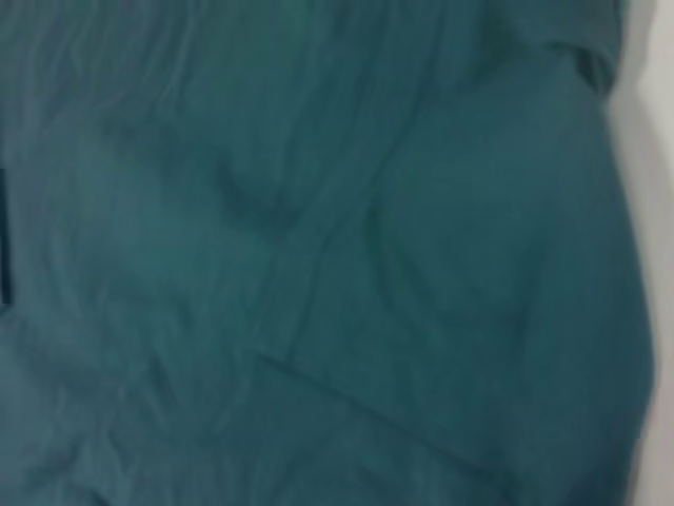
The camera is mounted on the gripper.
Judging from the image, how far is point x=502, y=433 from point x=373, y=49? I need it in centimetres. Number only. 17.1
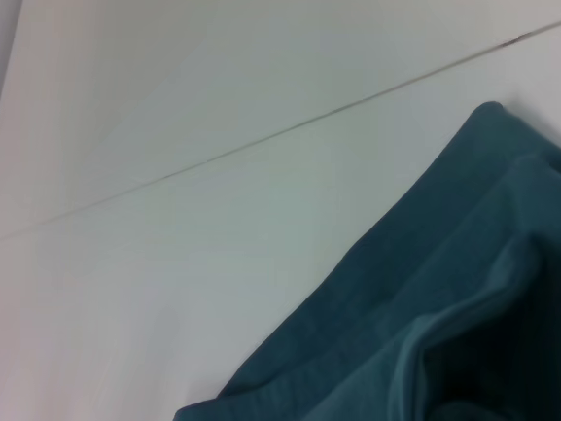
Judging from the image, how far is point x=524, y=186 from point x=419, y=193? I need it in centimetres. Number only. 5.7
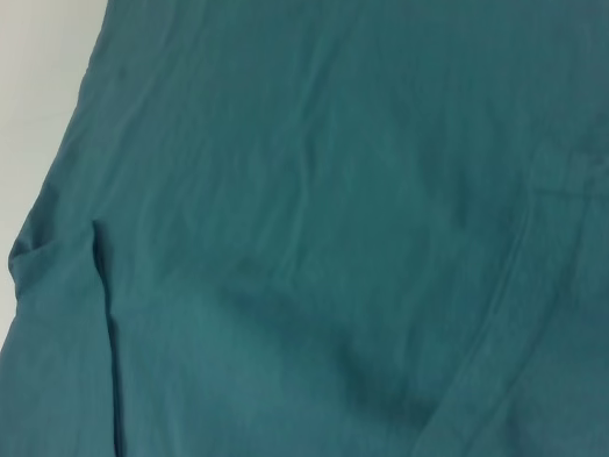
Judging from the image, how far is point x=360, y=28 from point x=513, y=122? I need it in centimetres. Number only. 13.3
